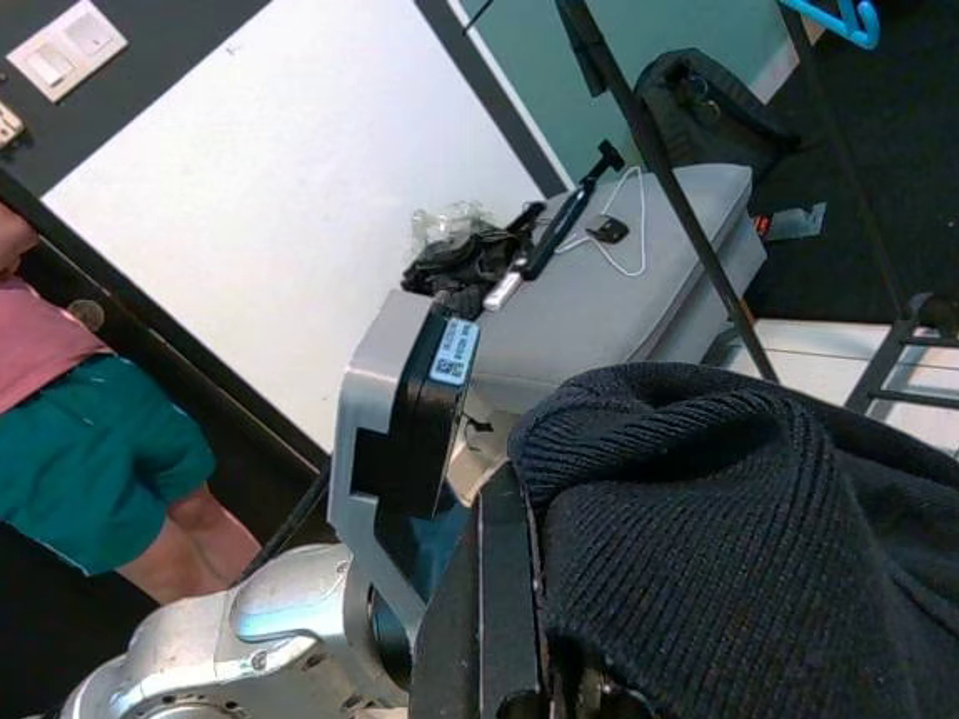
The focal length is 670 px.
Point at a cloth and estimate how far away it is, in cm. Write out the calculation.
Position in the image: (85, 466)
Opposite edges: (23, 401), (156, 534)
Size in the image = sqrt((156 - 23)**2 + (534 - 401)**2) = 188 px
Real size ~ 29.1 cm
Depth = focal length * real size / size in the image = 670 * 29.1 / 188 = 103.7 cm
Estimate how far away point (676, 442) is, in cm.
8.1
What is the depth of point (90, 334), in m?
1.137
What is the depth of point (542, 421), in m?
0.091
